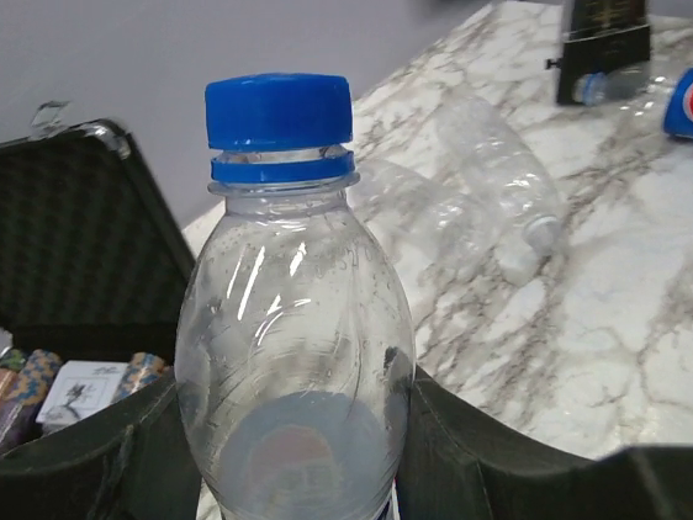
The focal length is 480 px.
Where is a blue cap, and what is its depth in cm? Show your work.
Pixel: (276, 110)
Opposite edges: (206, 112), (350, 112)
Apparent size = 350 - 206 = 144 px
True size: about 2.8 cm
Depth = focal length * true size / apparent size = 480 * 2.8 / 144 = 9.3 cm
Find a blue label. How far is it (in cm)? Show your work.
Pixel: (691, 109)
Opposite edges: (688, 69), (688, 137)
Apparent size = 137 - 69 = 68 px
True size: about 5.8 cm
Depth = focal length * true size / apparent size = 480 * 5.8 / 68 = 40.9 cm
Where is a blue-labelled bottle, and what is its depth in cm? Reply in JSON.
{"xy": [660, 96], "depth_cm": 45.0}
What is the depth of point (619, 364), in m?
0.353
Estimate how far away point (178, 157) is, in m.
0.611
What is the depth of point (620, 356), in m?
0.356
